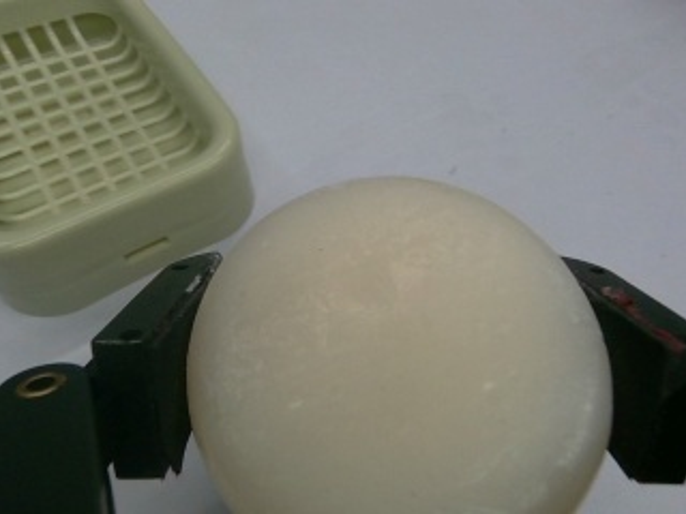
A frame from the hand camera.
Question: How far away from the viewer does the round cream soap bar located at (399, 354) sit in mm?
Answer: The camera is 65 millimeters from the round cream soap bar located at (399, 354).

Question: What is the depth value of the pale green plastic soap dish located at (61, 150) in mm?
Answer: Its depth is about 150 millimeters.

Question: Tell me how far into the scene pixel (194, 165) sits, measured from the camera. I need it in mm.
Answer: Maybe 132 millimeters.

Question: At what distance from the camera does pixel (146, 395) appear in mm?
Answer: Depth: 66 millimeters.

Question: Report the depth value at pixel (301, 41). I need it in mm.
Answer: Maybe 220 millimeters.

